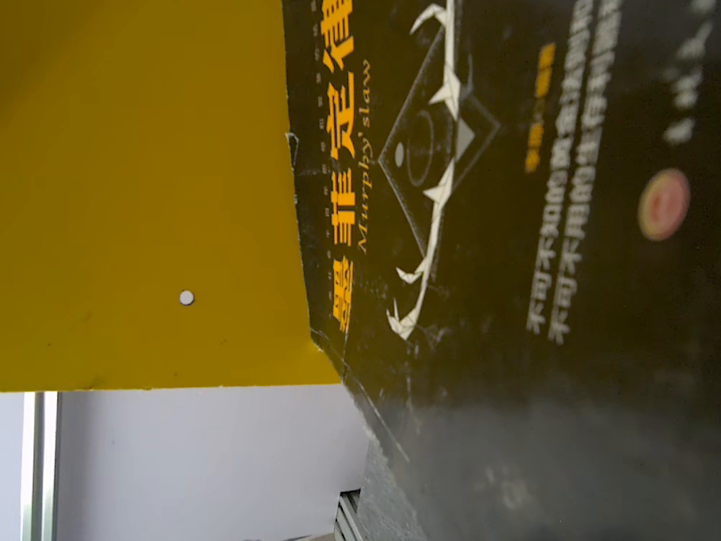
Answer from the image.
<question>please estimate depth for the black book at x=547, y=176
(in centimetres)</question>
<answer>8 centimetres</answer>
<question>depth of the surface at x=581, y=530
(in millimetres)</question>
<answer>70 millimetres</answer>
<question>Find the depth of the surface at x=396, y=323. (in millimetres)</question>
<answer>139 millimetres</answer>
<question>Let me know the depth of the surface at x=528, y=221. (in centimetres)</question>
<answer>8 centimetres</answer>
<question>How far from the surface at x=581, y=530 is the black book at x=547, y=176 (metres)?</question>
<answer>0.05 metres</answer>
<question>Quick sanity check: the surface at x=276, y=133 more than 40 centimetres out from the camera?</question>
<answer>No</answer>
